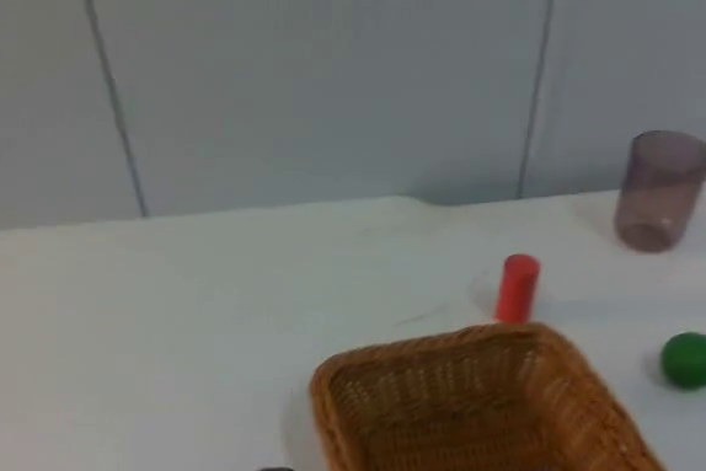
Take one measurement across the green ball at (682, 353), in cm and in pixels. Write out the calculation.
Real size ≈ 4.4 cm
Edge pixels: (682, 333), (682, 389)
Size in pixels = 389 − 333 = 56 px
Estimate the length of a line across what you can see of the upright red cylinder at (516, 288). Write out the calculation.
Real size ≈ 2.8 cm
Edge pixels: (500, 286), (534, 292)
Size in pixels = √((534 − 500)² + (292 − 286)²) = 35 px
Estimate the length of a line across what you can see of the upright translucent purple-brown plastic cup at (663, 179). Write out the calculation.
Real size ≈ 11.3 cm
Edge pixels: (647, 252), (675, 132)
Size in pixels = √((675 − 647)² + (252 − 132)²) = 123 px
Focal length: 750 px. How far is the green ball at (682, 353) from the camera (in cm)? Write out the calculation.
Depth = focal length × real size / size in pixels = 750 × 4.4 / 56 = 58.9 cm
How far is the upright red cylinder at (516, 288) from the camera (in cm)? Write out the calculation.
Depth = focal length × real size / size in pixels = 750 × 2.8 / 35 = 60.0 cm
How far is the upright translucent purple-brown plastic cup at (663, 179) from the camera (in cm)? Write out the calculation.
Depth = focal length × real size / size in pixels = 750 × 11.3 / 123 = 68.9 cm
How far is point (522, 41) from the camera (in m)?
0.723
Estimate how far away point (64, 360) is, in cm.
65.2
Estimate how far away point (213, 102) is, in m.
0.741
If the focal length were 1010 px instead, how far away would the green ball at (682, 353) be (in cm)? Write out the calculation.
Depth = focal length × real size / size in pixels = 1010 × 4.4 / 56 = 79.4 cm
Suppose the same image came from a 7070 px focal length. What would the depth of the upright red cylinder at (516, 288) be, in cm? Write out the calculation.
Depth = focal length × real size / size in pixels = 7070 × 2.8 / 35 = 565.6 cm
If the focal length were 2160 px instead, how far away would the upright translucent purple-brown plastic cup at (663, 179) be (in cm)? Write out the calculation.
Depth = focal length × real size / size in pixels = 2160 × 11.3 / 123 = 198.4 cm
